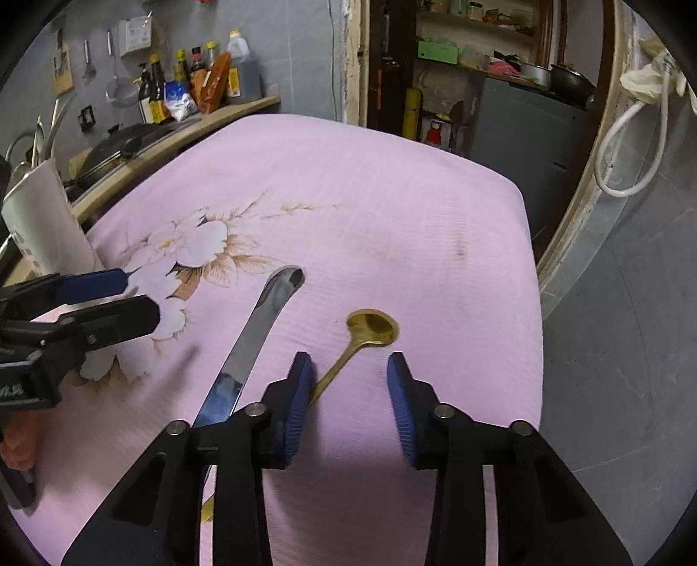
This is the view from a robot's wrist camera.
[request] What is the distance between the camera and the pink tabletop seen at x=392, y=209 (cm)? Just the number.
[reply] 21.0
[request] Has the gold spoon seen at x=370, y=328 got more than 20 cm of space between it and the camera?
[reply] no
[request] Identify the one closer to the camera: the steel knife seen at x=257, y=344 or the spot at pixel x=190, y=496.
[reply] spot at pixel x=190, y=496
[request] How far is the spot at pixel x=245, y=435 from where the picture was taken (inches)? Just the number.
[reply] 2.6
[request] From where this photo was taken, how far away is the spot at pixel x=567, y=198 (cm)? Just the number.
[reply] 60.4
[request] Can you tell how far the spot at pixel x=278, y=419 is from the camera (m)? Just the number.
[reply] 0.078
